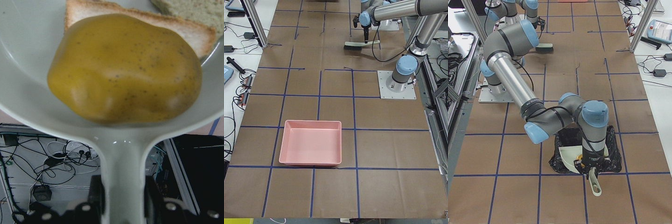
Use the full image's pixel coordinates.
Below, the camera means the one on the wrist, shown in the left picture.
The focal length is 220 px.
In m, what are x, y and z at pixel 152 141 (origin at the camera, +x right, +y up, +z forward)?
(0.026, -0.019, 0.140)

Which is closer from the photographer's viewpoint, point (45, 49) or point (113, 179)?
point (113, 179)

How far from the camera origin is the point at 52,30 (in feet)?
0.585

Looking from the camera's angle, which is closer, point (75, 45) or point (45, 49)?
point (75, 45)

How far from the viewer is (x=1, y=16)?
169mm

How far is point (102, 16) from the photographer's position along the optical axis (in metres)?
0.139

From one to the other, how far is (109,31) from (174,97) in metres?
0.053

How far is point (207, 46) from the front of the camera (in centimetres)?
17.6

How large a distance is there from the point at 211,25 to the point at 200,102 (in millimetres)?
67

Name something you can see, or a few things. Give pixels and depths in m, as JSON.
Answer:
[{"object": "dustpan", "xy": [12, 61], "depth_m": 0.174}]

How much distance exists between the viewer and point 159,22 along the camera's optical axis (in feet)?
0.559

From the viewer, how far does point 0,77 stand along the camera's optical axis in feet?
0.493

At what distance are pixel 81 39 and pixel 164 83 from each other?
54mm

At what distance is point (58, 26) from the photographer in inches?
6.99

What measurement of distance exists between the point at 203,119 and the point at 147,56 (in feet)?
0.186

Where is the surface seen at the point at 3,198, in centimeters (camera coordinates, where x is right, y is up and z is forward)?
(-92.5, -73.9, 182.5)

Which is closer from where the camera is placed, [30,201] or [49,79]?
[49,79]

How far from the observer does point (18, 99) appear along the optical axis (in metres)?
0.150
